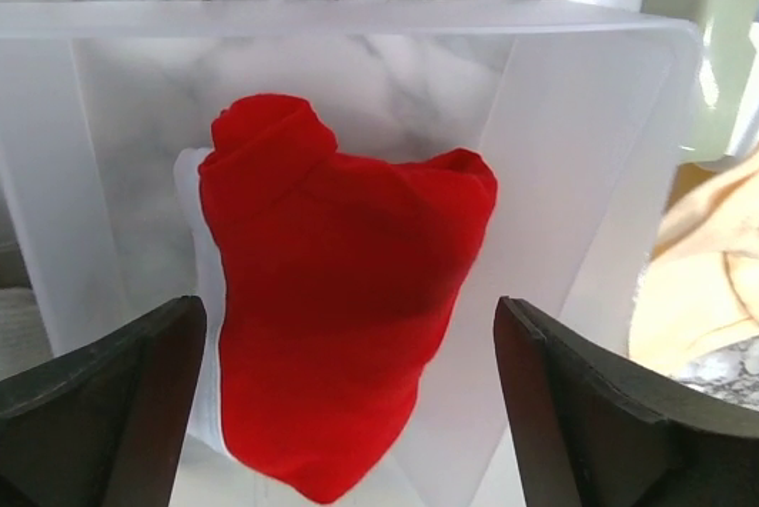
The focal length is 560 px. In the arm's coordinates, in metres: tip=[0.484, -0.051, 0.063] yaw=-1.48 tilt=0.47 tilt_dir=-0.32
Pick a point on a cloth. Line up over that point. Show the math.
Cloth: pixel (348, 253)
Spot straight below the gripper: (348, 310)
Gap right in the picture ≈ -0.001 m
Gap up in the picture ≈ 0.021 m
Picture right, in the arm's axes = (cos(yaw), sin(yaw)) = (cos(-1.48), sin(-1.48)) = (0.091, -0.996)
Picture up, in the arm's axes = (-sin(yaw), cos(yaw)) = (0.996, 0.091)
Move = gap right · picture right + gap up · picture up = -0.001 · (0.091, -0.996) + 0.021 · (0.996, 0.091) = (0.021, 0.003) m
Target = tip + move = (0.484, -0.051) + (0.021, 0.003) = (0.505, -0.048) m
Distance to move = √(0.021² + 0.003²) = 0.021 m
Lined up before the move (within 0.02 m)? 0.021 ≥ 0.02, so no
